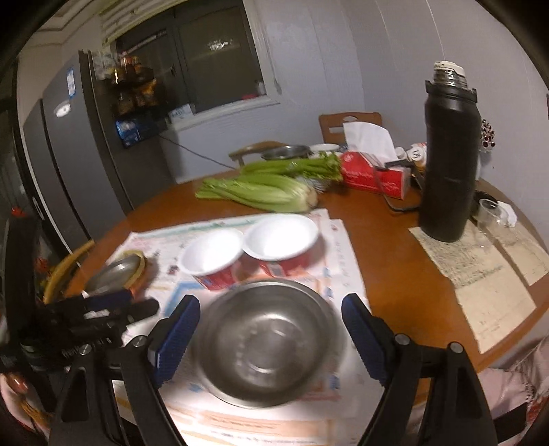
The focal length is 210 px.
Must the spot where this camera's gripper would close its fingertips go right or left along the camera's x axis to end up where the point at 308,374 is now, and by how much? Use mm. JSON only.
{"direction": "right", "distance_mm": 32}

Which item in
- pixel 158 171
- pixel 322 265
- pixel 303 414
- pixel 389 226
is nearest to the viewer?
pixel 303 414

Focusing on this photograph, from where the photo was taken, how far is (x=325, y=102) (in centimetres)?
120.3

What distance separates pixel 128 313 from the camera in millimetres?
136

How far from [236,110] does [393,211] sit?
51.80 inches

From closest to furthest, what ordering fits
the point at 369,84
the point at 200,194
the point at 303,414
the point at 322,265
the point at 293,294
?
1. the point at 303,414
2. the point at 293,294
3. the point at 322,265
4. the point at 200,194
5. the point at 369,84

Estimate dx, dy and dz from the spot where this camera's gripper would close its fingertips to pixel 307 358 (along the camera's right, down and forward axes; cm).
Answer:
(3.5, 8.7, 6.3)

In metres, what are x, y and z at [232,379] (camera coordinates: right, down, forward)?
(-0.041, 0.143, 0.178)

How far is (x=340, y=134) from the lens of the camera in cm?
111.7

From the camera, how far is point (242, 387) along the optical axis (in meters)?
0.17

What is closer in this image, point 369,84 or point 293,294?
point 293,294

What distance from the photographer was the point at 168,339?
76mm

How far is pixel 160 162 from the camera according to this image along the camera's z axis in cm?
133.1

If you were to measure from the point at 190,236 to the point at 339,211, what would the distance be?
1.067 feet

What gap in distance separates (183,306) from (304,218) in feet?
0.82

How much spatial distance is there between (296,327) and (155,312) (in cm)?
15.4

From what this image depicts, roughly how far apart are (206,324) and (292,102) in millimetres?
1455

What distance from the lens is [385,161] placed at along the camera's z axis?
0.40 m

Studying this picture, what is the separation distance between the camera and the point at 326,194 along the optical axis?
0.48 m

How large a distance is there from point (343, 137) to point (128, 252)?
1.25 metres

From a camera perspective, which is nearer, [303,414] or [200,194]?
[303,414]

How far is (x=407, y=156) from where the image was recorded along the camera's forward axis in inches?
17.28

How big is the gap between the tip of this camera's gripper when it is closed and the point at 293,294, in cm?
10.8

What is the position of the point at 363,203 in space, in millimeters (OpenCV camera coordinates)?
(198, -78, 422)

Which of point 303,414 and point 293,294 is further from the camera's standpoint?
point 293,294

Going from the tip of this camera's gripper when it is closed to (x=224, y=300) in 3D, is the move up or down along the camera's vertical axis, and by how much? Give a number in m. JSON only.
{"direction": "down", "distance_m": 0.033}

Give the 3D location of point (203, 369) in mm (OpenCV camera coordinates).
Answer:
(-65, 123, 165)
